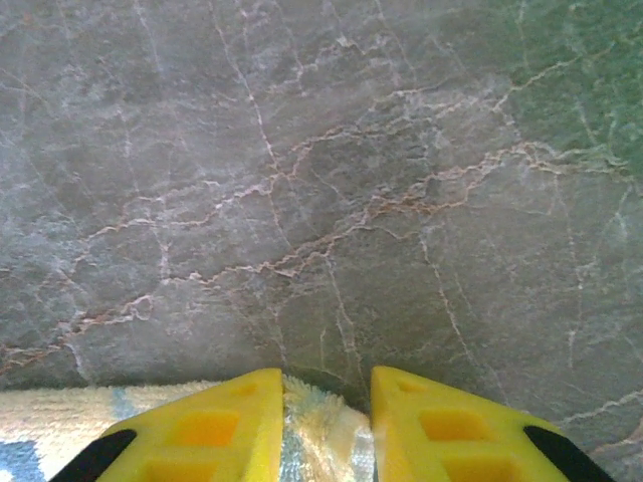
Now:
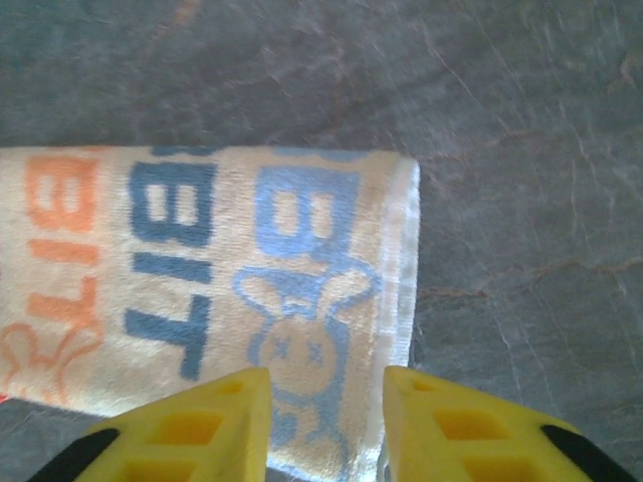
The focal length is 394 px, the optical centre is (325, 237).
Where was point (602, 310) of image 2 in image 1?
out of view
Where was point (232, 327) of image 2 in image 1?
out of view
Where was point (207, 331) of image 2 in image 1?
out of view
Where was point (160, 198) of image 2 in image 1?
out of view
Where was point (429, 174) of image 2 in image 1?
out of view
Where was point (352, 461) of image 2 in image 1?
out of view
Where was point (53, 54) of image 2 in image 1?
out of view
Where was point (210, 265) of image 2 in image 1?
out of view
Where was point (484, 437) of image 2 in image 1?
on the gripper
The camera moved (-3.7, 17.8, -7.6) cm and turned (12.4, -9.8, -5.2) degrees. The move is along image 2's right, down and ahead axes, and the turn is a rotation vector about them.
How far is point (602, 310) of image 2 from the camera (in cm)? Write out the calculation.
In image 1: out of view, so can't triangulate
Depth by eye: about 13.8 cm
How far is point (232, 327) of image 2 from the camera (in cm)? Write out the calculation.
In image 1: out of view, so can't triangulate
Depth by eye: about 15.7 cm
